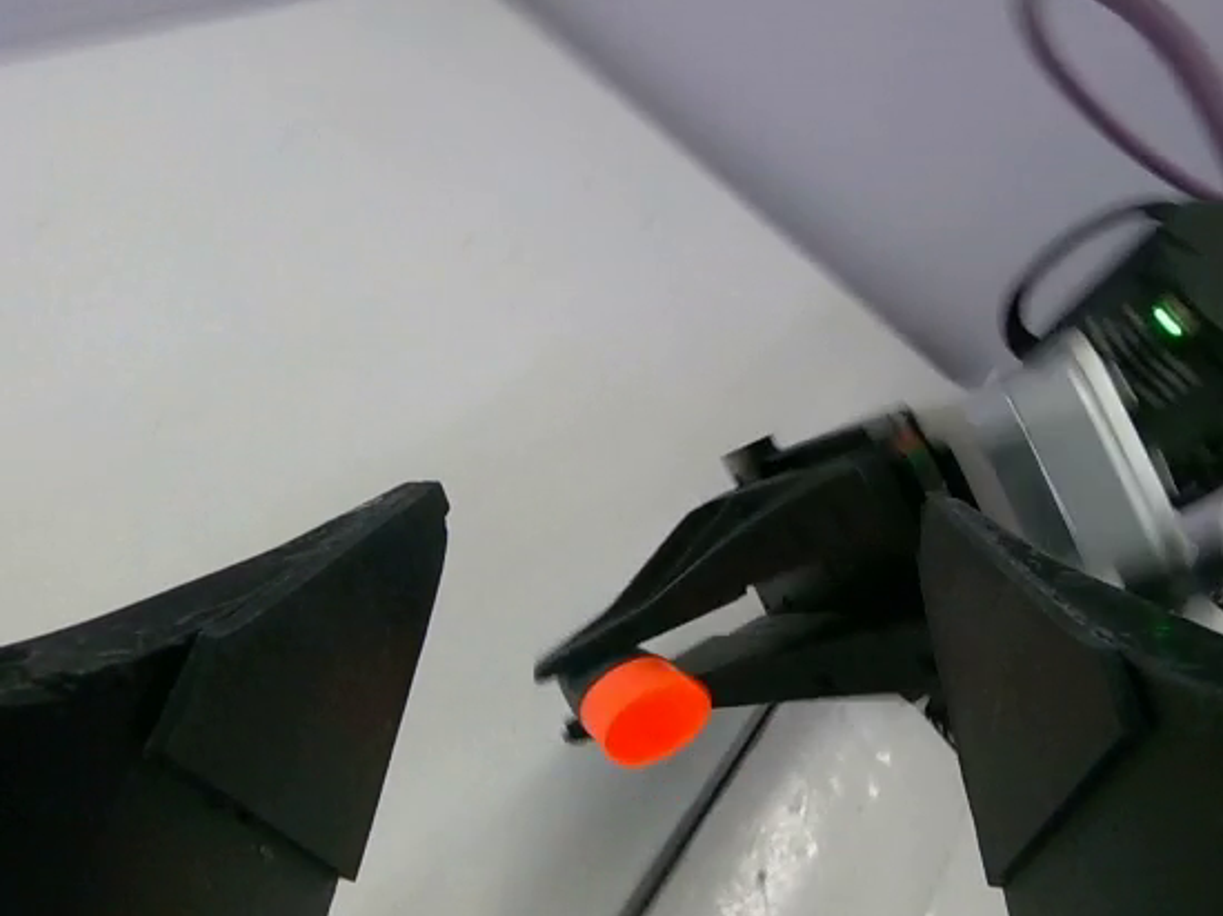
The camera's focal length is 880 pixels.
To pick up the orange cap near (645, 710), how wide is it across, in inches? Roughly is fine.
1 inch
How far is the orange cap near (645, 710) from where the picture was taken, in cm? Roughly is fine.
23 centimeters
